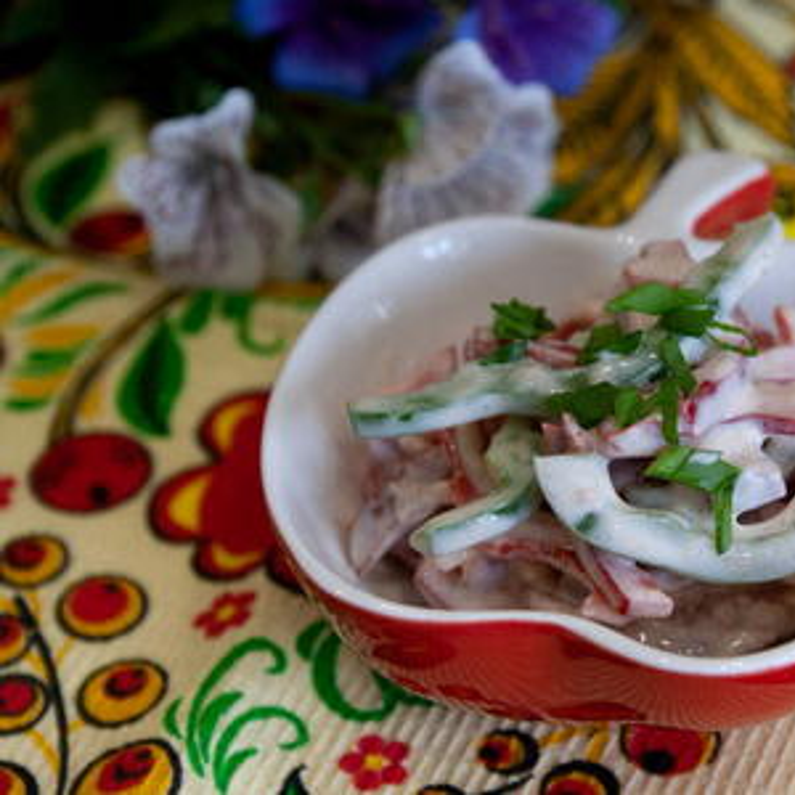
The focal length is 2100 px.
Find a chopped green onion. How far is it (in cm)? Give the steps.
Position in the image: (703, 480)
Edges: (671, 446), (732, 541)
Span in pixels = √((732 - 671)² + (541 - 446)²) = 113 px
True span ≈ 1.9 cm
Distance from the camera = focal length · true span / span in pixels = 2100 · 1.9 / 113 = 35.3 cm
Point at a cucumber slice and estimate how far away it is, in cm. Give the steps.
Position in the image: (544, 380)
Edges: (369, 438), (772, 263)
Span in pixels = √((772 - 369)² + (438 - 263)²) = 439 px
True span ≈ 7.9 cm
Distance from the camera = focal length · true span / span in pixels = 2100 · 7.9 / 439 = 37.8 cm
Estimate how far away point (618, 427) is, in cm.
36.6
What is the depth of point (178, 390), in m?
0.470
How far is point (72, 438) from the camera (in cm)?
45.9
